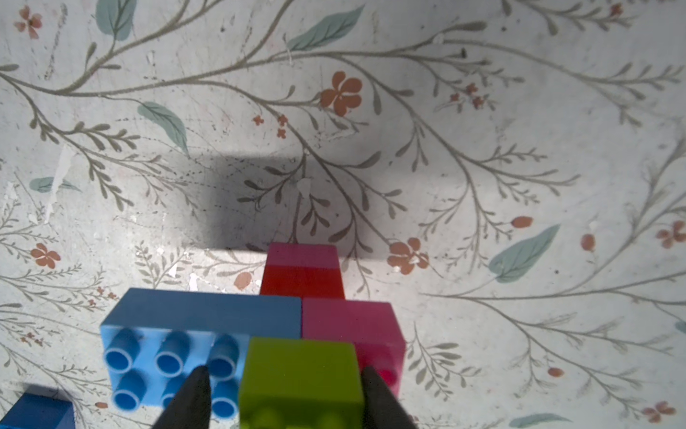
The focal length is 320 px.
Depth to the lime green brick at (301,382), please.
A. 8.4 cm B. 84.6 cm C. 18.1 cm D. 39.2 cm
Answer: A.
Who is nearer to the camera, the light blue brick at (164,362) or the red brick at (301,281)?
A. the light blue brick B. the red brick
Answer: A.
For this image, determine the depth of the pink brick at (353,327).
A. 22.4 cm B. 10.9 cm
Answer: B.
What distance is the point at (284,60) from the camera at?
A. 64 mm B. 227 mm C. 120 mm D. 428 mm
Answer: C.
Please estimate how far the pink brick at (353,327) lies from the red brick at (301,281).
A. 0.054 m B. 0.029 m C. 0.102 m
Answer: B.
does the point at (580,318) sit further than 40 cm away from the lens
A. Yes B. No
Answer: B.
